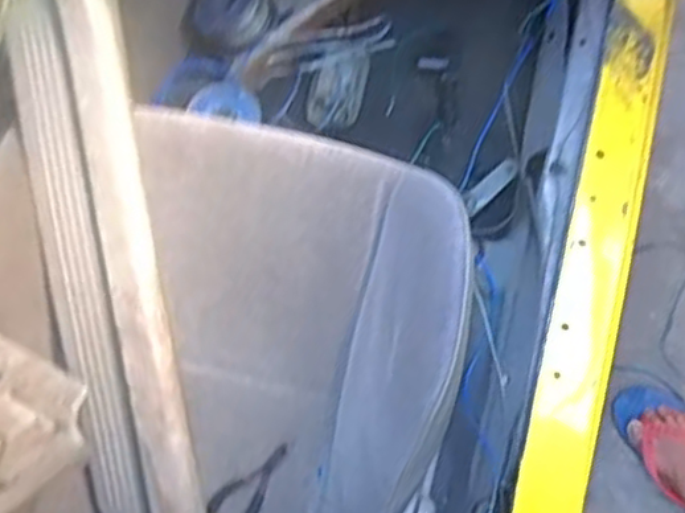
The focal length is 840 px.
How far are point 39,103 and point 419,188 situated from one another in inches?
15.06

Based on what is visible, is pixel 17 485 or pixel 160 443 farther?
pixel 160 443

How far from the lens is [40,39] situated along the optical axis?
0.89m

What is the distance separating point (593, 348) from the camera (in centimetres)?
95.9

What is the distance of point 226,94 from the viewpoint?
1154 millimetres

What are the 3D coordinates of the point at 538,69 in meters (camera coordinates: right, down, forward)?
(0.252, -0.236, 1.062)

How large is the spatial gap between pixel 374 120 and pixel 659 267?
19.32 inches

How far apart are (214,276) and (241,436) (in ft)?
0.54

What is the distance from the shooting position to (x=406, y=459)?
2.692 feet

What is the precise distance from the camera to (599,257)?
3.286ft

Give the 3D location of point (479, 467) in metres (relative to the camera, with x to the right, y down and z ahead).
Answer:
(0.160, 0.244, 0.948)

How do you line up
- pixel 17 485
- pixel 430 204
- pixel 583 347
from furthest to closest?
pixel 583 347
pixel 430 204
pixel 17 485

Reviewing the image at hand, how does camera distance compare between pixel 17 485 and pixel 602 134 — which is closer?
pixel 17 485

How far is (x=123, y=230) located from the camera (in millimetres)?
876

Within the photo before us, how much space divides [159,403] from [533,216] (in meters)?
0.48

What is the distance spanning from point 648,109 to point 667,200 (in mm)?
290

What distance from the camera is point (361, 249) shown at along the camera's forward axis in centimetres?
86.6

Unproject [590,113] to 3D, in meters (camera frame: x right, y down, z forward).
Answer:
(0.321, -0.184, 1.065)

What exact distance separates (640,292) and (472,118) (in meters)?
0.37

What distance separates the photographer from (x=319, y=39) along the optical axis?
115.4 centimetres

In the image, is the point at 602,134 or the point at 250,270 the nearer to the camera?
the point at 250,270

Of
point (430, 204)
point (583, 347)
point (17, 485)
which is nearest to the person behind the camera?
point (17, 485)

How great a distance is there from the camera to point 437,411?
2.682 feet
